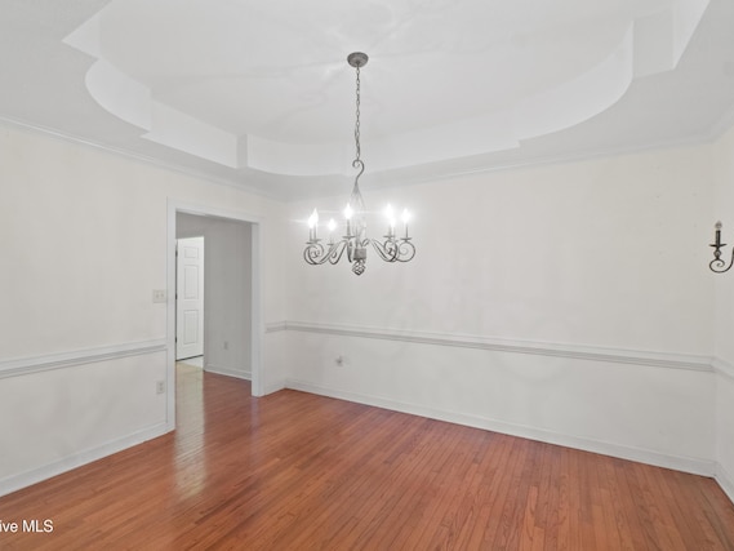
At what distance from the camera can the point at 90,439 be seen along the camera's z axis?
2.79 m

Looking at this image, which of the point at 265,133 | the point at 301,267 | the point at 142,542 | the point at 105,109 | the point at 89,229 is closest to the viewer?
the point at 142,542

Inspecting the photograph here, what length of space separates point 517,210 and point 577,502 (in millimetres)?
2293

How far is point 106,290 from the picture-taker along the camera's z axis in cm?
293

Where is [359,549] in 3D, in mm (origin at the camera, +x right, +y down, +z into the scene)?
(-45, 1467, 1991)

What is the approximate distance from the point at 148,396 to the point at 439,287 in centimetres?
291

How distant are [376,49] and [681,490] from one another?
3.52 meters

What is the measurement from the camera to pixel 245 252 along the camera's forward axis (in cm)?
514

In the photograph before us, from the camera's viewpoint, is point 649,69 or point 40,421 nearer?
point 649,69

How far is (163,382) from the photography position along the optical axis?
11.0 feet

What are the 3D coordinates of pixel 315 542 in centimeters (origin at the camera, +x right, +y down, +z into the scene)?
(-29, 146, 202)

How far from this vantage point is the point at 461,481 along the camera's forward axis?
105 inches

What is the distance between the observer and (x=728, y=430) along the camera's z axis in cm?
264

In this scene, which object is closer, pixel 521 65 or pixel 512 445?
pixel 521 65

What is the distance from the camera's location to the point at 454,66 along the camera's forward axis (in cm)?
241

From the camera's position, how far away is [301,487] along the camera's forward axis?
2.54 meters

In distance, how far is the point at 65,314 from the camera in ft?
8.83

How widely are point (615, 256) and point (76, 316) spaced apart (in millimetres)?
4293

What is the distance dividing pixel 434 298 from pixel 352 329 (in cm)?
105

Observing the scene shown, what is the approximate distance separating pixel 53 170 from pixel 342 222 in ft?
8.80

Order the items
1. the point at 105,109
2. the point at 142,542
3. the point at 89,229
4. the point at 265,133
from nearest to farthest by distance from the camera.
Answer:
the point at 142,542
the point at 105,109
the point at 89,229
the point at 265,133

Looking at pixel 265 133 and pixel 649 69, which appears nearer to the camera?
pixel 649 69

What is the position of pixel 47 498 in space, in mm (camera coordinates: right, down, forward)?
(-2086, 1452, 2316)
